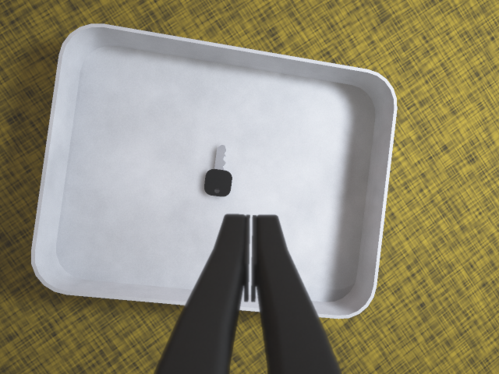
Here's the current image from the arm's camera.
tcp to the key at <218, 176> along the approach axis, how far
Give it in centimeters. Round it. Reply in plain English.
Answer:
Along the gripper's pointing direction, the key at <218, 176> lies ahead of the fingertips by 13 cm.
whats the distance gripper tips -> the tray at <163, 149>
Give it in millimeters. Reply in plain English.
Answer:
Straight-line range from the fingertips to the tray at <163, 149>: 161 mm.
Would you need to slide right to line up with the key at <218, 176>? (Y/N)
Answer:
N.
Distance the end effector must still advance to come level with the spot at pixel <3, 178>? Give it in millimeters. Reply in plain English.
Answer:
In the gripper's forward direction, the gap from the tips to the spot at pixel <3, 178> measures 117 mm.
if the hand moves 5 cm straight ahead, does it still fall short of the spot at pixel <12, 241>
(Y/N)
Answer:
Y.
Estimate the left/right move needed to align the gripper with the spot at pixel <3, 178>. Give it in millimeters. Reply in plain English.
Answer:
The sideways correction needed to align the end effector with the spot at pixel <3, 178> is 189 mm left.
